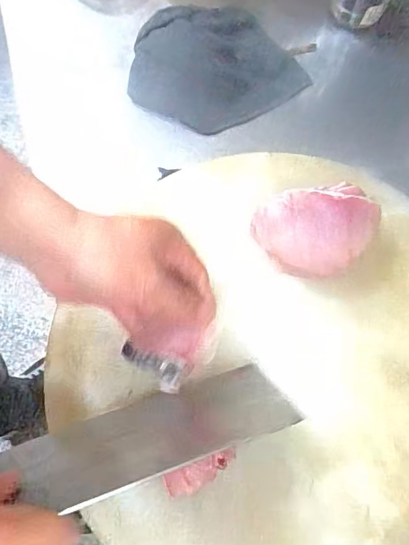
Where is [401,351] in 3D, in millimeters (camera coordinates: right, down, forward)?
(177, 71, 428)

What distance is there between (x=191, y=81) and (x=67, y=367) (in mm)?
325

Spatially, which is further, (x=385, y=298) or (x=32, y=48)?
(x=32, y=48)

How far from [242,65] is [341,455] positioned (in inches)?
15.83

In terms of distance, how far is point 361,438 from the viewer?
40.6 centimetres

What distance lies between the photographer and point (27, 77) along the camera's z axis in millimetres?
691

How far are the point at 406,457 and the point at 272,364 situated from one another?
0.14m

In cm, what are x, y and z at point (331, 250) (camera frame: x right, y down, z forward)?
(10.6, -1.8, 39.7)

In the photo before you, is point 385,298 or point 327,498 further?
point 385,298

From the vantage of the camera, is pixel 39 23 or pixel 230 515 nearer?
pixel 230 515

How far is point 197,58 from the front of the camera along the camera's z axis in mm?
514

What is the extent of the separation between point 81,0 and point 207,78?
194mm

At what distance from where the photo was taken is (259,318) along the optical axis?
17.21 inches

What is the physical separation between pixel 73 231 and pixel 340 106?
0.57m

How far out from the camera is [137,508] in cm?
38.4

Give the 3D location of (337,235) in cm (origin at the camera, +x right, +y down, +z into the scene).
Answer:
(10.9, -3.0, 39.2)

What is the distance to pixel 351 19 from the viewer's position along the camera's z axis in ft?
1.81

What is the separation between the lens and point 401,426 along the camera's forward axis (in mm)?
412

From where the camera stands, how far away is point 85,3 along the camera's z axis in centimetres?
56.8

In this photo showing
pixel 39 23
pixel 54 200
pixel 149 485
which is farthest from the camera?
pixel 39 23

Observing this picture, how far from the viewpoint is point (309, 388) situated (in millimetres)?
418

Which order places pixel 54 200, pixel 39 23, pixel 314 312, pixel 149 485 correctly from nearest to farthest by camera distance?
1. pixel 54 200
2. pixel 149 485
3. pixel 314 312
4. pixel 39 23

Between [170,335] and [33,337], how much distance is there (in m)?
0.95
